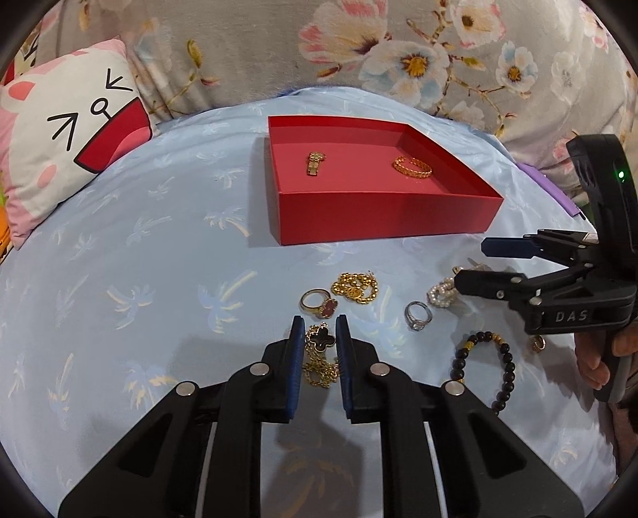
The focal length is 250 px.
the black clover pendant @ <320, 340> camera distance (mm): 127
the gold cuff @ <413, 167> depth estimate (mm): 337
depth of the spot at pixel <471, 366> (mm): 131
the spot at pixel <434, 353>-the red box @ <383, 211> closer to camera: spot at pixel <434, 353>
extra camera distance the spot at pixel <442, 369> compared to the spot at pixel <221, 391> (mm): 63
